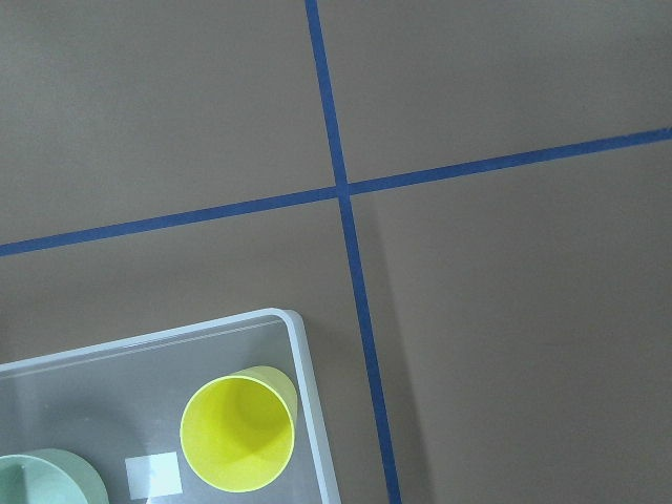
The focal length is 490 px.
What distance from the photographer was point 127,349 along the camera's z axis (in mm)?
415

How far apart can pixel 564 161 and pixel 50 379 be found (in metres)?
0.47

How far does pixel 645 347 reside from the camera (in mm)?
390

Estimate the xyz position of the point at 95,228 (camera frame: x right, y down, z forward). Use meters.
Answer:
(-0.208, -0.023, 0.420)

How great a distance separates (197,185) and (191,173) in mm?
11

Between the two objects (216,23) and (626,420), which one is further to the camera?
(216,23)

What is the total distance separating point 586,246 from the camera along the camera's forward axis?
395 millimetres

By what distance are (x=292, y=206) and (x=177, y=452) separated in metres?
0.23

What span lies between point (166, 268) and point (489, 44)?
1.078 ft

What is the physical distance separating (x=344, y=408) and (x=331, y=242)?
0.455 feet

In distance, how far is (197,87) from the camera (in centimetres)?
41.7

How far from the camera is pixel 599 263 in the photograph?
394 millimetres

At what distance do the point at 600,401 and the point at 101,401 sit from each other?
1.354 ft

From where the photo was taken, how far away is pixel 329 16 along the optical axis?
1.351 ft

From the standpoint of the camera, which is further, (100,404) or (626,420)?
(100,404)

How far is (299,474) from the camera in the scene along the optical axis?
40.4 cm

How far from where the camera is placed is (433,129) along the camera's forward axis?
40.5cm

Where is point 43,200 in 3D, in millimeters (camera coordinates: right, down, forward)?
(-255, -48, 423)

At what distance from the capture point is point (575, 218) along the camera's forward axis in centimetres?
39.6

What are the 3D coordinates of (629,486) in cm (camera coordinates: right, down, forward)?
(23.4, 18.6, 38.8)
